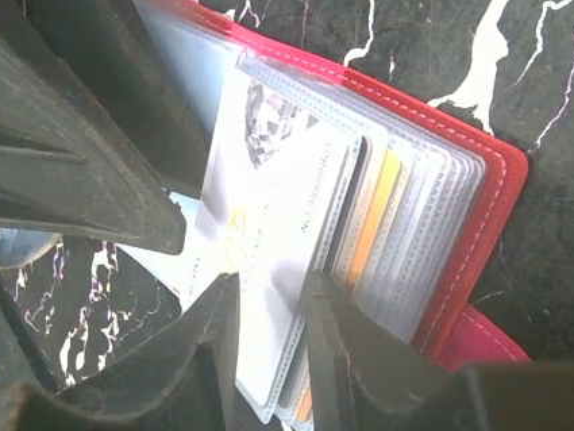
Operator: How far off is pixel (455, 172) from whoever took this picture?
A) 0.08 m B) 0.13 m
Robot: B
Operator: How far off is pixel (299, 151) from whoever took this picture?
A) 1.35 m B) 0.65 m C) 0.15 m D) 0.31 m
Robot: C
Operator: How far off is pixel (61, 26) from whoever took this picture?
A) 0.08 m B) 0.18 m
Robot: B
